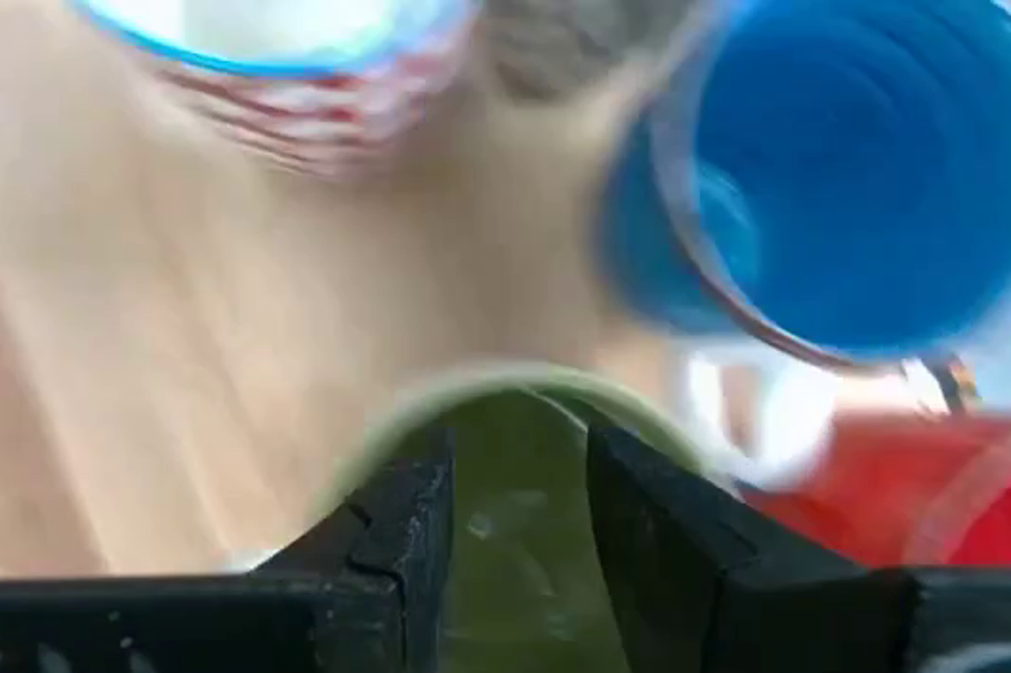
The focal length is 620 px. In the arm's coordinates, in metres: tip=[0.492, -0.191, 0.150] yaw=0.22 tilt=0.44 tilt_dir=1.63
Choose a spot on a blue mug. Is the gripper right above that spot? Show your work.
Blue mug: at (878, 187)
Where the gripper would land: (465, 416)
Error right in the picture ≈ 0.099 m
Error up in the picture ≈ 0.063 m
Picture right, in the arm's axes = (cos(yaw), sin(yaw)) = (cos(0.22), sin(0.22)) = (0.976, 0.218)
Picture up, in the arm's axes = (-sin(yaw), cos(yaw)) = (-0.218, 0.976)
Move = error right * picture right + error up * picture up = 0.099 * (0.976, 0.218) + 0.063 * (-0.218, 0.976) = (0.083, 0.083) m
Goal = tip + move = (0.492, -0.191) + (0.083, 0.083) = (0.575, -0.108) m
Distance to move = sqrt(0.083^2 + 0.083^2) = 0.117 m
Lined up (within 0.02 m)? 0.117 >= 0.02, so no
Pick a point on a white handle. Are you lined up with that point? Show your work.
White handle: at (792, 401)
Where the gripper would land: (465, 416)
Error right in the picture ≈ 0.117 m
Error up in the picture ≈ 0.007 m
Picture right, in the arm's axes = (cos(yaw), sin(yaw)) = (cos(0.22), sin(0.22)) = (0.976, 0.218)
Picture up, in the arm's axes = (-sin(yaw), cos(yaw)) = (-0.218, 0.976)
Move = error right * picture right + error up * picture up = 0.117 * (0.976, 0.218) + 0.007 * (-0.218, 0.976) = (0.113, 0.032) m
Goal = tip + move = (0.492, -0.191) + (0.113, 0.032) = (0.605, -0.159) m
Distance to move = sqrt(0.113^2 + 0.032^2) = 0.117 m
Lined up (within 0.02 m)? 0.117 >= 0.02, so no
